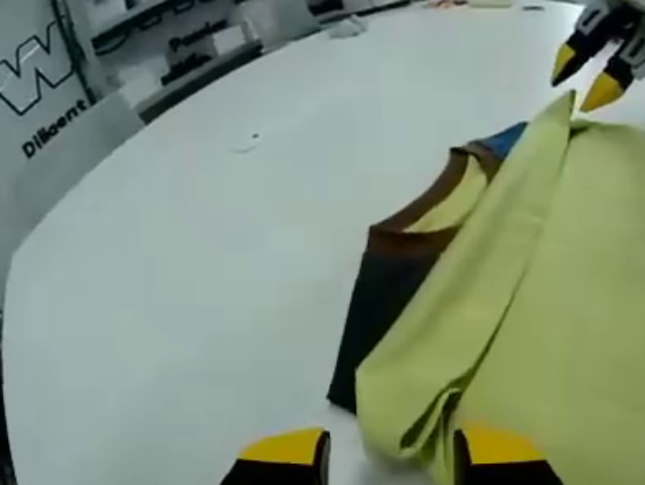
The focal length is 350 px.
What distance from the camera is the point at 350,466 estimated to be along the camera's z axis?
136mm

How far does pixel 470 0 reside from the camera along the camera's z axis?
114.6 centimetres

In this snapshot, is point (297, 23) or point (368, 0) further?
point (297, 23)

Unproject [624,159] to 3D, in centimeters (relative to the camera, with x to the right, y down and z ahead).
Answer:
(26.1, -8.5, 21.9)

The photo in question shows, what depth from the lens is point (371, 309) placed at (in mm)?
194

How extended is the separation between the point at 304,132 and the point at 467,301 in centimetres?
30.7

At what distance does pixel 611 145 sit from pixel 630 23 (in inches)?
5.27

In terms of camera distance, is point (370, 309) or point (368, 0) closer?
point (370, 309)

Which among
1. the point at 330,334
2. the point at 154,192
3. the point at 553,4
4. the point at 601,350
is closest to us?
the point at 601,350

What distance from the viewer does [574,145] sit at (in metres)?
0.25

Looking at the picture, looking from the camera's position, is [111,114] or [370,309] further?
[111,114]

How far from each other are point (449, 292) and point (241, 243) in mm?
175

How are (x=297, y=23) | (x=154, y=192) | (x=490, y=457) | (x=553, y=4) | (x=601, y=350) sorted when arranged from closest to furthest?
(x=490, y=457)
(x=601, y=350)
(x=154, y=192)
(x=553, y=4)
(x=297, y=23)

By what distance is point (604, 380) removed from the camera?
11.6 cm

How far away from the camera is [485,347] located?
5.95 inches

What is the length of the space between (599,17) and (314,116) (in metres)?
0.36

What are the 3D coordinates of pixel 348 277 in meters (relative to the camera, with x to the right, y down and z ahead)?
(0.017, 0.022, 0.220)

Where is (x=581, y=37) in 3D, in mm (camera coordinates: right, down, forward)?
(234, -213, 227)

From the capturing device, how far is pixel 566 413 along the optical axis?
114 mm

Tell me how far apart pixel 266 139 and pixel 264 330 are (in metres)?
0.29

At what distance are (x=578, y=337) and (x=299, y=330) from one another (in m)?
0.16

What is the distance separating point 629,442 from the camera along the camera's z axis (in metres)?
0.09

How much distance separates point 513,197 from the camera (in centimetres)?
21.3
